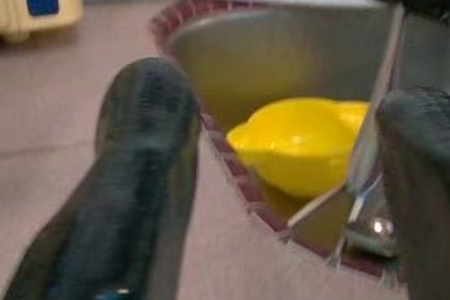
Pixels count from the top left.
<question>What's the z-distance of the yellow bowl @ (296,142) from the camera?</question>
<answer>approximately 0.484m</answer>
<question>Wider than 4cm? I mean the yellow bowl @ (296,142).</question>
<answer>yes</answer>
